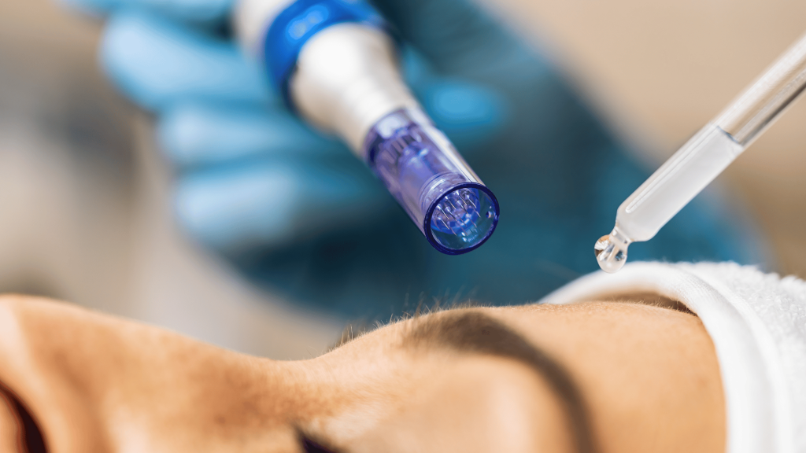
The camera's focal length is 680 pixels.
Pixel <372, 138> and the blue ring on pen at <439, 199>: which is further from the camera? Reply in plain English. Farther: pixel <372, 138>
is pixel <716, 378> closer than 70 millimetres to the camera
Return a boolean. False
Estimate depth: pixel <515, 351>. Reply in plain English. I'd estimate 125 millimetres.
